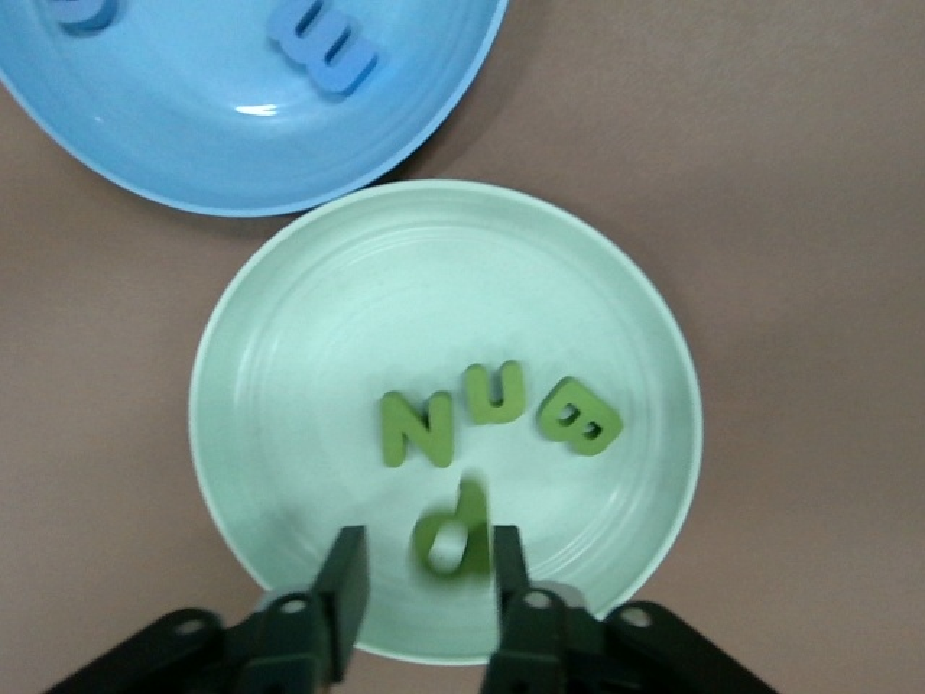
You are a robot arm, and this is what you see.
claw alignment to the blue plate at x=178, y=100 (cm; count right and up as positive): -10.0, +14.9
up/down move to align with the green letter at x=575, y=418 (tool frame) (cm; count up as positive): +2.4
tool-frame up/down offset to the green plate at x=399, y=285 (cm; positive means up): +7.8
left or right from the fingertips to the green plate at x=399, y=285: left
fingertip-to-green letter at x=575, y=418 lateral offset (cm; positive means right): +5.6
